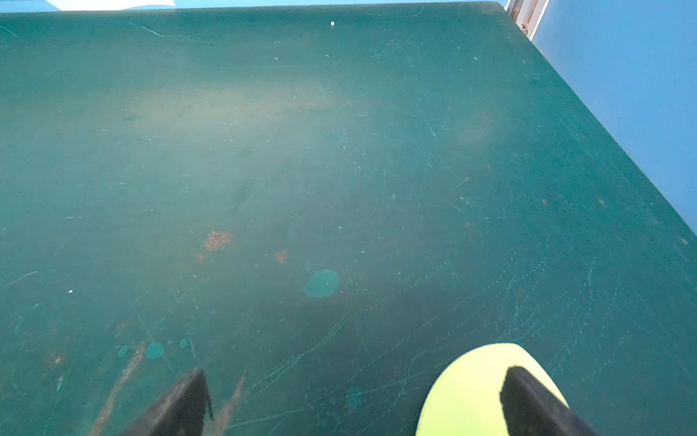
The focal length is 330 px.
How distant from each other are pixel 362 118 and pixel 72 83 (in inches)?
9.60

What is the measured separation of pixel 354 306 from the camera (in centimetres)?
17.3

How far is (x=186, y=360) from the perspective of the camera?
0.516 ft

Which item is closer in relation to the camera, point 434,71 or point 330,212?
point 330,212

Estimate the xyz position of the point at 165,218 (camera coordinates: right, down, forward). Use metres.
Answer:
(-0.111, 0.000, 0.199)

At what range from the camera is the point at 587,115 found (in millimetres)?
263

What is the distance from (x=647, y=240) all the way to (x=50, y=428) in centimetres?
31.9

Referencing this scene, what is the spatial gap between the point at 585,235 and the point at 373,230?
0.427ft

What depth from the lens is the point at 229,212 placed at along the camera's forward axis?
0.202 meters

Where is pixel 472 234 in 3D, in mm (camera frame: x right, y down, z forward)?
(76, 8, 199)

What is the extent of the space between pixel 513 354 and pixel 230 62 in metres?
0.297

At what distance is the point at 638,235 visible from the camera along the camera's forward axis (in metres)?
0.201

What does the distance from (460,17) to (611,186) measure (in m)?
0.232

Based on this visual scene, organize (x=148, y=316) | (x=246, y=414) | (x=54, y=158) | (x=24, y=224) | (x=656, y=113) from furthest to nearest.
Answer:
(x=656, y=113)
(x=54, y=158)
(x=24, y=224)
(x=148, y=316)
(x=246, y=414)

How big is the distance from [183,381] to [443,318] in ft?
0.405

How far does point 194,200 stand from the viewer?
0.677ft

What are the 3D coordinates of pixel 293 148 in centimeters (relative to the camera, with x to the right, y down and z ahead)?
(-3.9, -4.8, 23.3)

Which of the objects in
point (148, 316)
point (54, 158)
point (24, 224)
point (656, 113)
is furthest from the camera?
point (656, 113)

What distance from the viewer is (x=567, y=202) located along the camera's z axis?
0.700ft

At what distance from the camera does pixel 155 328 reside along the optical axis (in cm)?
16.5

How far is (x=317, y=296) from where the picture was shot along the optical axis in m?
0.176

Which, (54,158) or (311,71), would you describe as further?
(311,71)
